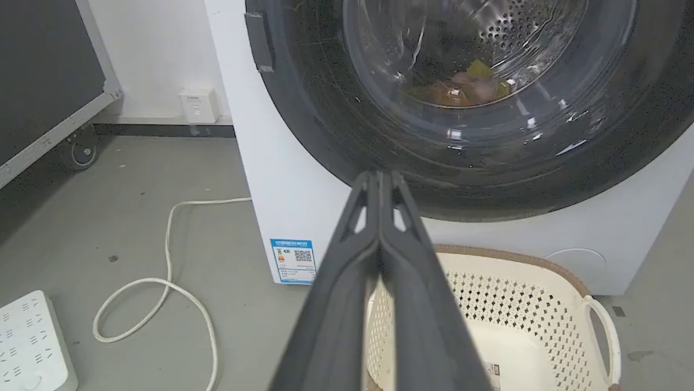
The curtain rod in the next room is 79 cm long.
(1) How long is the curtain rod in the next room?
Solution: 79 cm
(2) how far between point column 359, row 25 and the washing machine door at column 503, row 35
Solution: 0.172 m.
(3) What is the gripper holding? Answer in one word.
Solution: Nothing
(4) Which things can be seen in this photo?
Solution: A front-loading washing machine, a plastic basket, a white cable, a power strip, a wall socket, a caster wheel and a gripper are in view.
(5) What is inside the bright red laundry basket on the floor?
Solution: The basket is cream, not red.
